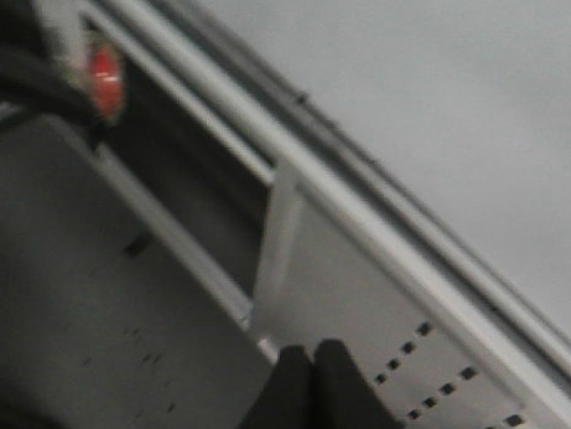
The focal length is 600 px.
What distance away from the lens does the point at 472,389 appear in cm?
43.2

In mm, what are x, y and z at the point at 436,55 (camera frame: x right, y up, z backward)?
(66, 70, -265)

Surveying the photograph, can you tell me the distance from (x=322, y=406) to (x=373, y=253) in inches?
11.80

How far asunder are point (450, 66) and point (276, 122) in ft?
0.58

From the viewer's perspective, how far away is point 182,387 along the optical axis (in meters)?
1.15

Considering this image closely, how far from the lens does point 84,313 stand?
48.16 inches

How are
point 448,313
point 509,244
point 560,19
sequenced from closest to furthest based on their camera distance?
1. point 560,19
2. point 509,244
3. point 448,313

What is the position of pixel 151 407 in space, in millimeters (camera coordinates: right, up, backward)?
(-244, -353, -1126)

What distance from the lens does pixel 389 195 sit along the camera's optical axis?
339 millimetres

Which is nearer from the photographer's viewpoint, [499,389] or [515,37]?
[515,37]

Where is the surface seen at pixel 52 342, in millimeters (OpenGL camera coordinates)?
(-441, -244, -1184)

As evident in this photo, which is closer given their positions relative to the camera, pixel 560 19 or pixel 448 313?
pixel 560 19

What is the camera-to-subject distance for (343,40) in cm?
30.9

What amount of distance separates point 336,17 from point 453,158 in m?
0.09

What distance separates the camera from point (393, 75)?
29.4cm

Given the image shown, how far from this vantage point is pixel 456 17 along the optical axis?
0.25 metres

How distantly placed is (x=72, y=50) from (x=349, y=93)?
14.0cm

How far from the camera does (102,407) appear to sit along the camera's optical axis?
44.00 inches

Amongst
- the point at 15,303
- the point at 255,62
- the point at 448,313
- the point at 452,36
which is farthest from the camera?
the point at 15,303

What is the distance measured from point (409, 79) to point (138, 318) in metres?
1.04

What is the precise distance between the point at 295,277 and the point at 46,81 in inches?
12.60

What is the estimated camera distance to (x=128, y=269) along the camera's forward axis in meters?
1.28

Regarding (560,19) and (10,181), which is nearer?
(560,19)
